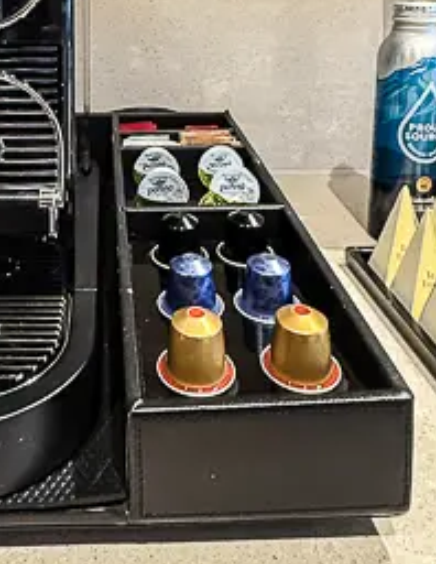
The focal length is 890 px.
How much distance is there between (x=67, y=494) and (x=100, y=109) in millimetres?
709

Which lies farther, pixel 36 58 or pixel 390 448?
pixel 36 58

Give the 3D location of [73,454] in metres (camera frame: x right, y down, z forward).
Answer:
(-0.08, 0.10, 0.51)

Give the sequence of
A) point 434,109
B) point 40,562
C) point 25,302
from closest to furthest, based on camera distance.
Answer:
point 40,562 < point 25,302 < point 434,109

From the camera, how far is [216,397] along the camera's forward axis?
19.3 inches

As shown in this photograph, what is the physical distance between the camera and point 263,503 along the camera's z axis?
474mm

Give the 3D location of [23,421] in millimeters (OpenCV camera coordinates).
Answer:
(-103, 73, 474)

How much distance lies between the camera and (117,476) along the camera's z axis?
1.63 feet

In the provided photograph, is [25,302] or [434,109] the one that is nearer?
[25,302]

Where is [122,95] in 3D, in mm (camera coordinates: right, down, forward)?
(-121, -235, 1103)

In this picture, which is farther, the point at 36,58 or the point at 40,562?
the point at 36,58

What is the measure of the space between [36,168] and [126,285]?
0.43 ft

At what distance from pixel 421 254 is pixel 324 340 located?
0.79ft

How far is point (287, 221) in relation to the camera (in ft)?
2.35

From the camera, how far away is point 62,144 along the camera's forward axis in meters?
0.65

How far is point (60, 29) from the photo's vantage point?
643 mm

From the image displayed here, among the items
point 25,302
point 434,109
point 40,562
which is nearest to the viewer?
point 40,562

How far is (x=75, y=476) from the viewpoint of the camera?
0.50 meters

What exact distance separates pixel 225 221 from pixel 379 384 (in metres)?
0.27

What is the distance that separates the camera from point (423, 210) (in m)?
0.88

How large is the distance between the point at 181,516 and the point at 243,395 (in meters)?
0.07

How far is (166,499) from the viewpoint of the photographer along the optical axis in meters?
0.47
